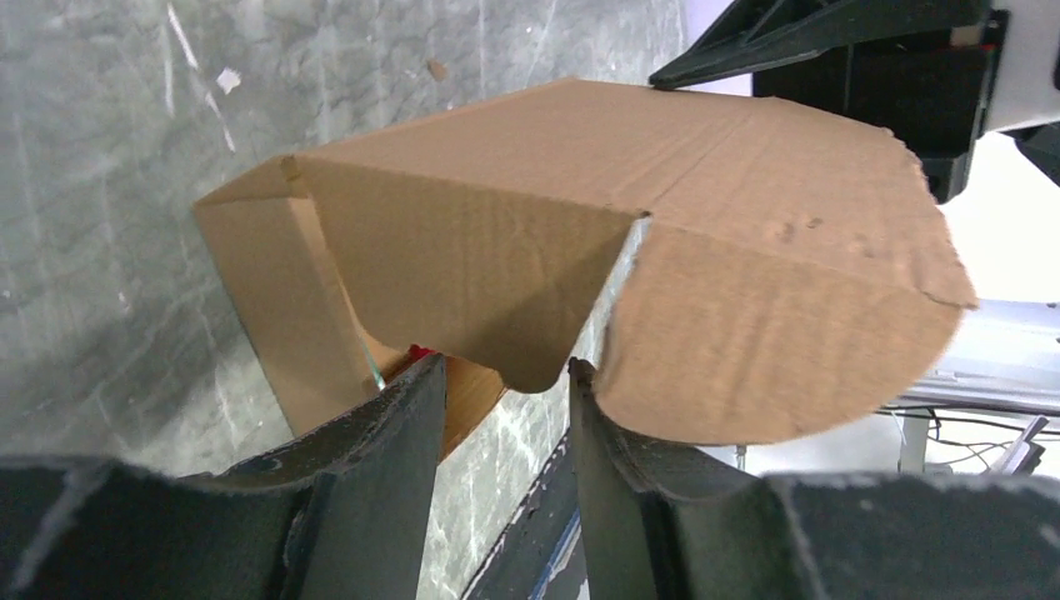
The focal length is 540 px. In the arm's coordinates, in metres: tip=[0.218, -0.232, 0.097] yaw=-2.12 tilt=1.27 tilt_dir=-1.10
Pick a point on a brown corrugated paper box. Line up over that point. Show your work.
Brown corrugated paper box: at (439, 225)
Where the gripper would land: (303, 356)
Error right in the picture ≈ -0.033 m (as if seen from straight overhead; perspective puts the point's pixel right of the landing spot)
Error up in the picture ≈ 0.033 m
Picture right, in the arm's axes = (cos(yaw), sin(yaw)) = (cos(-2.12), sin(-2.12)) = (-0.522, -0.853)
Picture up, in the arm's axes = (-sin(yaw), cos(yaw)) = (0.853, -0.522)
Move = error right * picture right + error up * picture up = -0.033 * (-0.522, -0.853) + 0.033 * (0.853, -0.522) = (0.045, 0.011) m
Target = tip + move = (0.218, -0.232) + (0.045, 0.011) = (0.263, -0.221) m
Length of the move = sqrt(0.045^2 + 0.011^2) = 0.046 m
Already lined up (within 0.02 m)? 0.046 >= 0.02, so no
